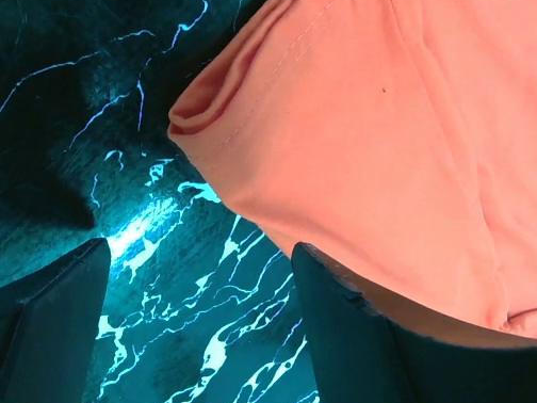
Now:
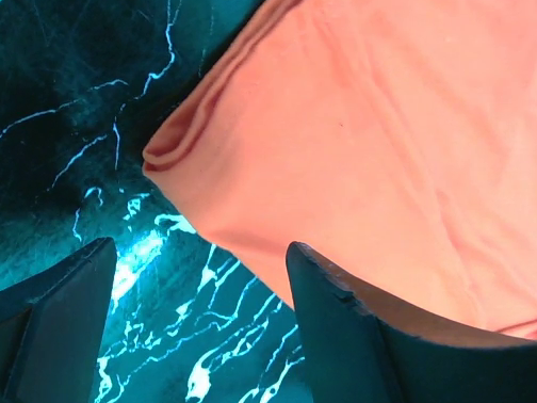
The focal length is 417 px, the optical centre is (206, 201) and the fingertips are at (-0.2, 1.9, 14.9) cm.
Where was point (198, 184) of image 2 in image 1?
[226, 151]
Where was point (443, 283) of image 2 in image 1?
[472, 263]
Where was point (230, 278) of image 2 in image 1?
[253, 251]
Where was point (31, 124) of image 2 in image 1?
[47, 77]
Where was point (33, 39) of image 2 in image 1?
out of view
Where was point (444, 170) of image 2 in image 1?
[488, 143]
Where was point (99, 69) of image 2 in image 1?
[124, 17]
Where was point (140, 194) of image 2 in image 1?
[163, 159]
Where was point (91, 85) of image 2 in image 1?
[114, 35]
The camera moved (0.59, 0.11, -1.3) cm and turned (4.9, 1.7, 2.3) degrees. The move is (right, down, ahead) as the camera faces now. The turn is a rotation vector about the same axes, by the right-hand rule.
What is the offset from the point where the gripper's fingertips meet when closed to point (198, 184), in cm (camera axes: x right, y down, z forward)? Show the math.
Same point in image 1: (226, 151)
Lens distortion: small
Without the rotation = (226, 151) rotated by (-4.9, -1.7, -2.3) degrees = (212, 186)
Parallax in x = 212 - 198 = 14 px
Pixels from centre = 212 - 206 = 6 px
Depth = (focal length * move right - pixels from centre * move ahead) / parallax = (417 * 0.59 - 6 * (-1.3)) / 14 = (246.03 - (-7.8)) / 14 = 253.83 / 14 = 18.1 cm
Right of the camera = (x - centre x) * depth / focal length = (198 - 206) * 18.1 / 417 = -0.3 cm
Down from the camera = (y - centre y) * depth / focal length = (184 - 201) * 18.1 / 417 = -0.7 cm
From the fingertips = (right, down, depth) - fingertips = (-0.3, -0.7, 18.1) - (-0.2, 1.9, 14.9) = (-0.1, -2.6, 3.2) cm
Between the fingers? no
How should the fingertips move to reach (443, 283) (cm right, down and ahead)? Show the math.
Same point in image 1: (472, 263)
Lens distortion: small
Without the rotation = (472, 263) rotated by (-4.9, -1.7, -2.3) degrees = (462, 288)
Parallax in x = 462 - 443 = 19 px
Pixels from centre = 462 - 206 = 256 px
Depth = (focal length * move right - pixels from centre * move ahead) / parallax = (417 * 0.59 - 256 * (-1.3)) / 19 = (246.03 - (-332.8)) / 19 = 578.83 / 19 = 30.5 cm
Right of the camera ≈ 17.6 cm
Down from the camera ≈ 6.1 cm
From the fingertips = (right, down, depth) - fingertips = (17.6, 6.1, 30.5) - (-0.2, 1.9, 14.9) = (17.8, 4.2, 15.6) cm
Between the fingers? no
